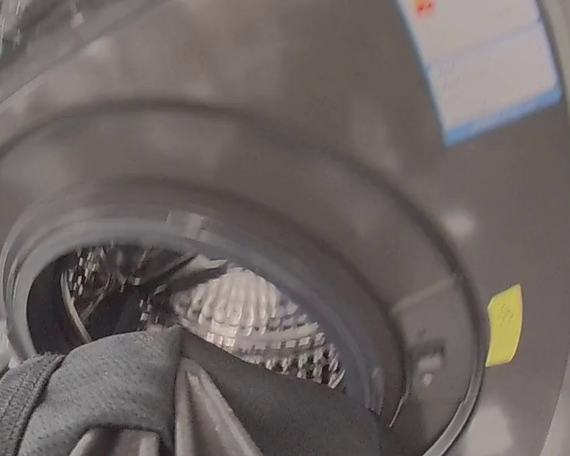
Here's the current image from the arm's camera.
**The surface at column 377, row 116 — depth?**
The surface at column 377, row 116 sits about 6.4 inches away.

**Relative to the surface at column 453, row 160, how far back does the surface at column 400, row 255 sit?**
By about 1.2 inches.

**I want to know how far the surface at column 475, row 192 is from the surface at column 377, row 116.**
It comes to 2.5 inches.

